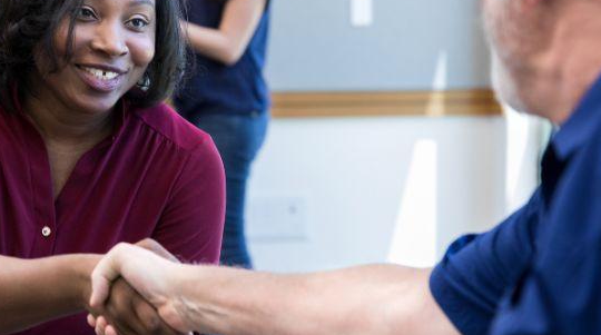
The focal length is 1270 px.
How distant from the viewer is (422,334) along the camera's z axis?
55.3 inches

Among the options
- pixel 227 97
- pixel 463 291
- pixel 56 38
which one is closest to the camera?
pixel 463 291

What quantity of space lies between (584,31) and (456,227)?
14.3 feet

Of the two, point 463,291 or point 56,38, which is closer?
point 463,291

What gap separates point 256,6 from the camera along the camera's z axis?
3.65 m

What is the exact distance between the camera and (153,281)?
157cm

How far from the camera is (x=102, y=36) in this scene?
6.12ft

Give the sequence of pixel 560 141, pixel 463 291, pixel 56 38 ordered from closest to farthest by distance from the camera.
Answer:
1. pixel 560 141
2. pixel 463 291
3. pixel 56 38

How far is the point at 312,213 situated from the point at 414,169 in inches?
18.9

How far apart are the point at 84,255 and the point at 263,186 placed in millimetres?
3506

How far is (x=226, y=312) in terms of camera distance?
1.47 meters

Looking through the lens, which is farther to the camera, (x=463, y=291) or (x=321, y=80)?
(x=321, y=80)

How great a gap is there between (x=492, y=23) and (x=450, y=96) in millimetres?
4161

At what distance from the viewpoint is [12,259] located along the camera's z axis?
166 centimetres

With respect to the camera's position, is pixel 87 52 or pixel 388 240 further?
pixel 388 240

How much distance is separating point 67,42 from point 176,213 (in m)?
0.30

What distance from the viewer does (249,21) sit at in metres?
3.63

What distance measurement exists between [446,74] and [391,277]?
156 inches

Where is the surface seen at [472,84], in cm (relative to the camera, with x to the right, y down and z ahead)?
(72, -35, 539)

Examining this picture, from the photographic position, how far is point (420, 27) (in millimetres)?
5339

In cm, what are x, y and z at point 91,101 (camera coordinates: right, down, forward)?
(-31, -10, 186)

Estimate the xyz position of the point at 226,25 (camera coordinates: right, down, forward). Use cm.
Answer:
(-21, -41, 363)

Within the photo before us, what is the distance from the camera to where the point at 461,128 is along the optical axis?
5372mm
